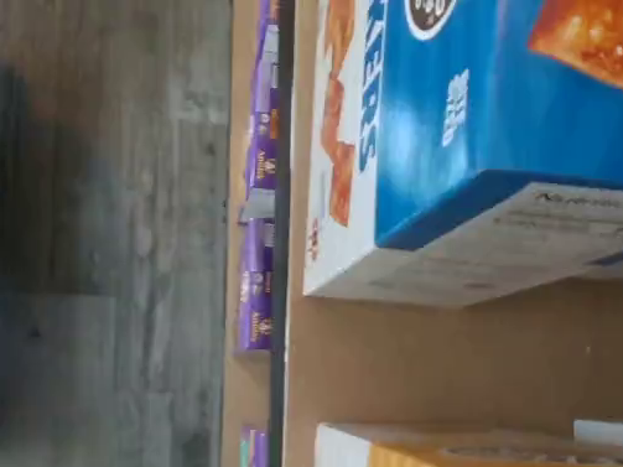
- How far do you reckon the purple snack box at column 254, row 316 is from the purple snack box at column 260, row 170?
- 6.1 in
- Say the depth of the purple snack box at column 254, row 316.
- 30.5 in
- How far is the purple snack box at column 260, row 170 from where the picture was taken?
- 31.2 in
